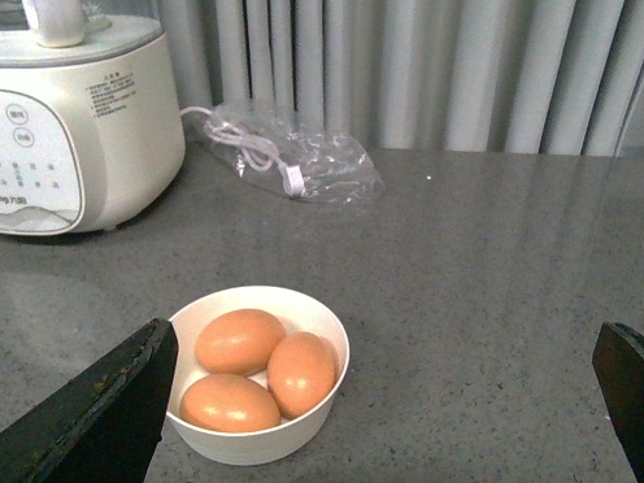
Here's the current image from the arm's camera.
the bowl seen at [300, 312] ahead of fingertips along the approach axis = 19.4 cm.
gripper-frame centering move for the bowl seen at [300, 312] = 3.1 cm to the left, 15.7 cm down.
